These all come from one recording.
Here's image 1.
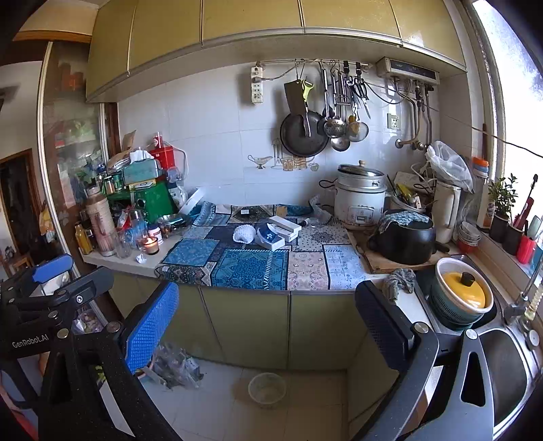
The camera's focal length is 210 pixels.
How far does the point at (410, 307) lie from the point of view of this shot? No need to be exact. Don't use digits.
Forty-four centimetres.
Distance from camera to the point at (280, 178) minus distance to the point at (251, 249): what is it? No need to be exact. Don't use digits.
Twenty-six centimetres.
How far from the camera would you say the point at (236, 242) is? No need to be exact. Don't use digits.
Eighty-six centimetres.
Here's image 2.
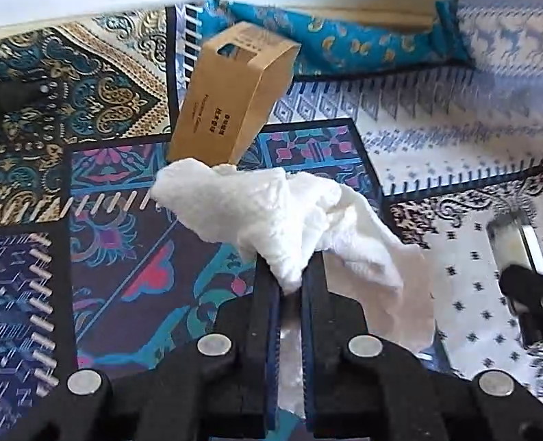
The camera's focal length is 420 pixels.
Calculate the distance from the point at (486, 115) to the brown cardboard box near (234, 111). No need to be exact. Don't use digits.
Nineteen centimetres.
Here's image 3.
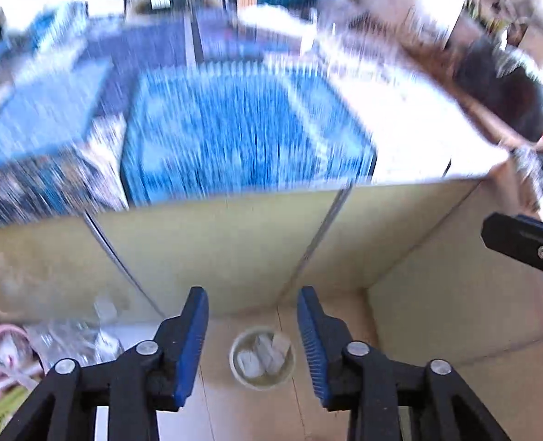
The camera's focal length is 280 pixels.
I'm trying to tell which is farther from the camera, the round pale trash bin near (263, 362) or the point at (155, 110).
The round pale trash bin near (263, 362).
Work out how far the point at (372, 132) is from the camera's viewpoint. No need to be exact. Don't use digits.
Twenty-nine centimetres.
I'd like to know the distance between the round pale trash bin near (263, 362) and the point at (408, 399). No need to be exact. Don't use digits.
Seventy-six centimetres.
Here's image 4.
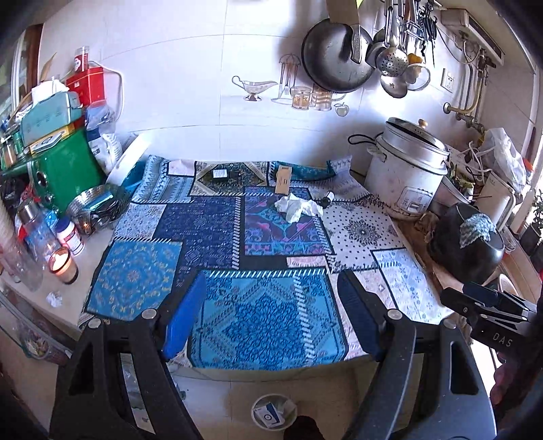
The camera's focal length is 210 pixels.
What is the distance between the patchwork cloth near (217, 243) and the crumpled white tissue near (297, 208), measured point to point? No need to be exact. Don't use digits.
Twenty-one centimetres.
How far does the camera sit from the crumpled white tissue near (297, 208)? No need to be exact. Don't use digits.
Fifty centimetres.
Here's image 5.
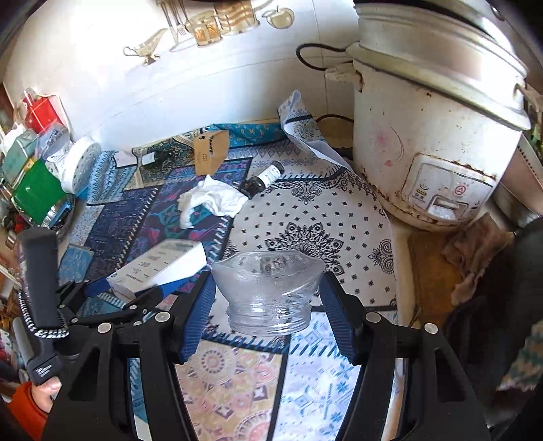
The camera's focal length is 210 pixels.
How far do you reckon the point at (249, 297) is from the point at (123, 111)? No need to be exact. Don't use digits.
Fifty-seven centimetres.
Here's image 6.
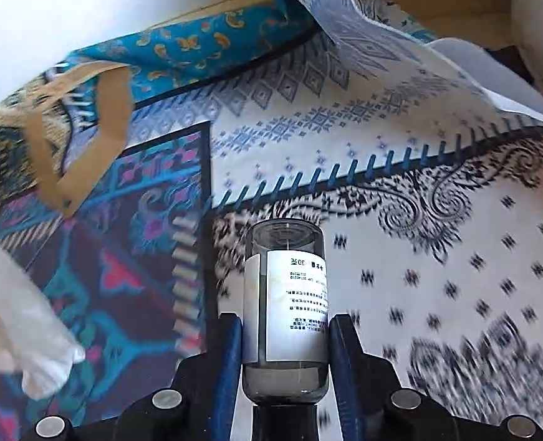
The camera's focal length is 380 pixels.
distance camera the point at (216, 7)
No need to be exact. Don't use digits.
Twenty-six centimetres.
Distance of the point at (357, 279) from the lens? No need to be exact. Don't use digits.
Eighteen centimetres.
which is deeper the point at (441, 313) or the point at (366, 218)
The point at (366, 218).
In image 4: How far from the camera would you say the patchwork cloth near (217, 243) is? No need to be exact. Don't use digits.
Forty-three centimetres.
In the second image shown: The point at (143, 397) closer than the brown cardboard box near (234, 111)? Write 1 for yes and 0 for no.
1
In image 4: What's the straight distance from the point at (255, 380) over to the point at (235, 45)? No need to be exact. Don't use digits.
One hundred twenty-three centimetres.
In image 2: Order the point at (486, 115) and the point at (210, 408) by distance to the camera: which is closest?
The point at (210, 408).
